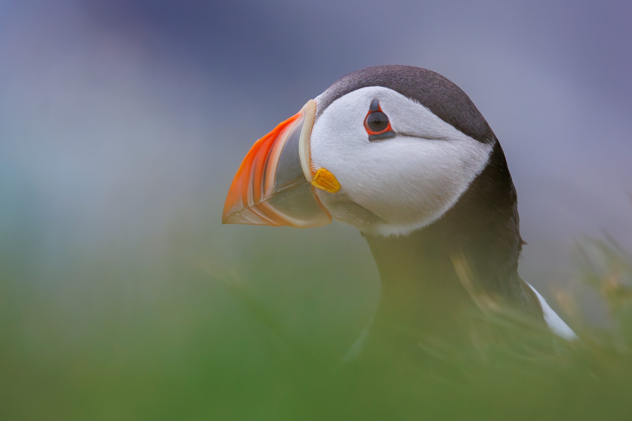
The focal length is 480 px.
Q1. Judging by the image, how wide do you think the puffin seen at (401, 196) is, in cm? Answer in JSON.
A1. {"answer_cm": 9.9}

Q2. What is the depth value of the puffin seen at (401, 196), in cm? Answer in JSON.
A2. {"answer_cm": 16.6}

